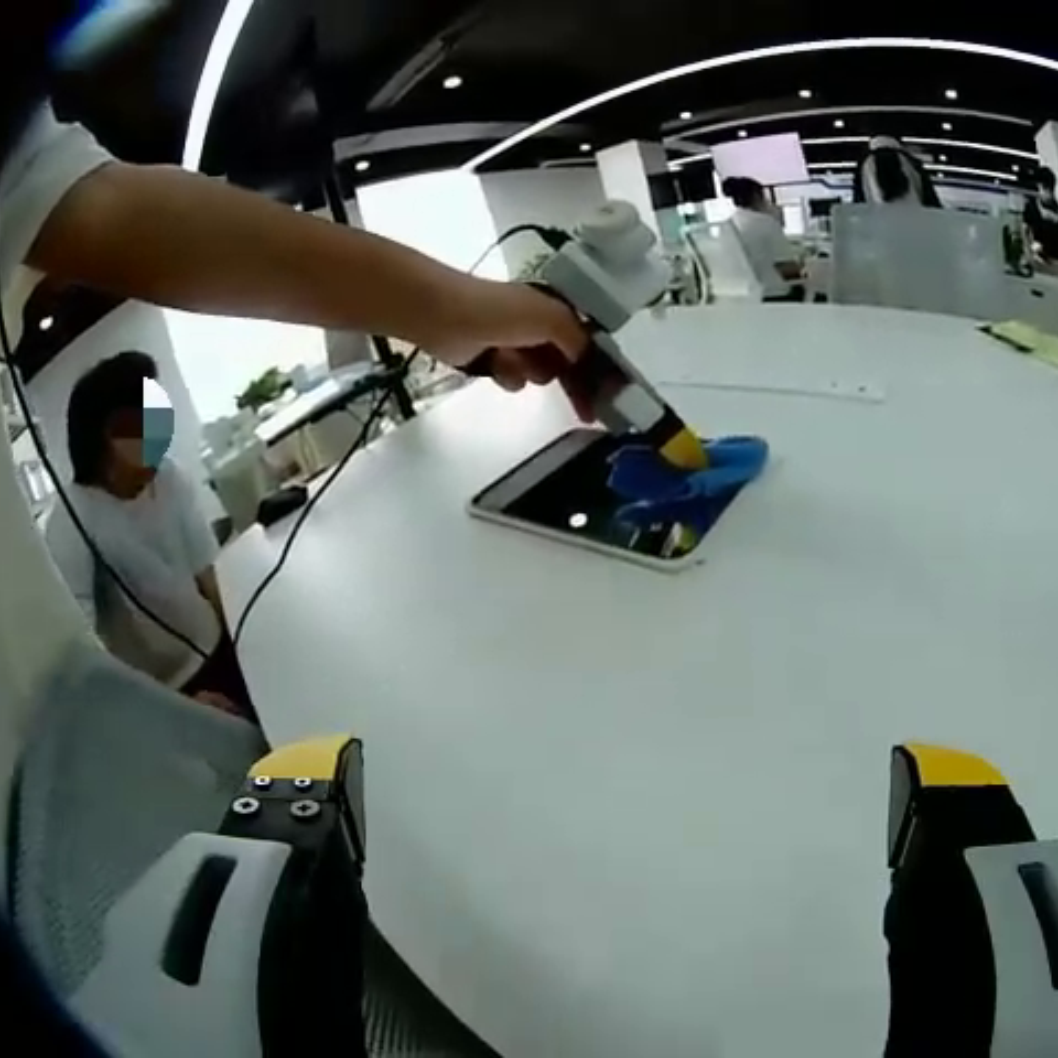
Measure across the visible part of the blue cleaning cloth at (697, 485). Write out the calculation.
True size ≈ 9.8 cm
Opposite edges: (616, 493), (748, 481)
Size in the image = sqrt((748 - 616)^2 + (493 - 481)^2) = 133 px
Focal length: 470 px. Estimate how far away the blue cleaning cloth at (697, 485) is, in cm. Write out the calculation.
Depth = focal length * true size / size in the image = 470 * 9.8 / 133 = 34.6 cm
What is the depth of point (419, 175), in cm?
371.6
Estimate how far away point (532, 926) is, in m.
0.128
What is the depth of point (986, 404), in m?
0.362
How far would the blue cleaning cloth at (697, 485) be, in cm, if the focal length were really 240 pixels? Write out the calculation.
Depth = focal length * true size / size in the image = 240 * 9.8 / 133 = 17.7 cm
